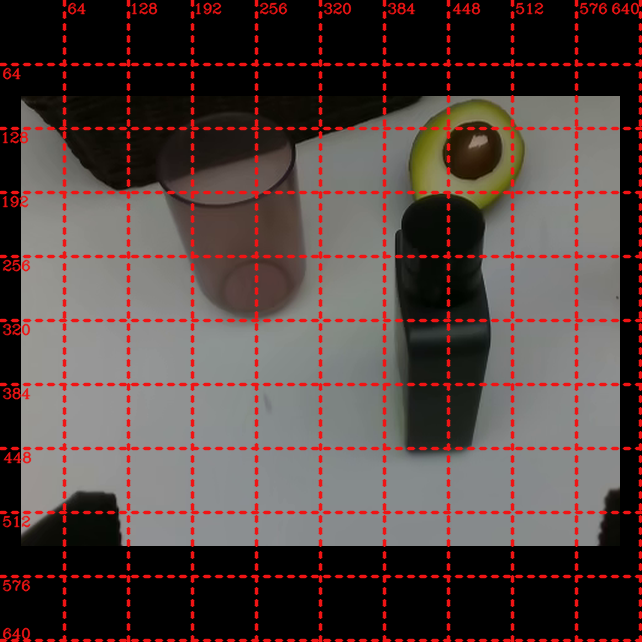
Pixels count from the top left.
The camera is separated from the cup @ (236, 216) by fourteen inches.
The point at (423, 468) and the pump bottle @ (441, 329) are four inches apart.
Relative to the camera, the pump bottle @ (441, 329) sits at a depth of twelve inches.
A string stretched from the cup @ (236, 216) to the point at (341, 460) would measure five inches.
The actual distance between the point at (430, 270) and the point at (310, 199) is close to nine inches.
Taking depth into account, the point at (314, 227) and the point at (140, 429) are seven inches apart.
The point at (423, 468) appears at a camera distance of fifteen inches.
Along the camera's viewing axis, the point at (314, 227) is nineteen inches out.
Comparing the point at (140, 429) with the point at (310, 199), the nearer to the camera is the point at (140, 429).
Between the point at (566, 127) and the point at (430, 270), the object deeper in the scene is the point at (566, 127).
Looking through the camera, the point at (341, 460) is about fifteen inches away.
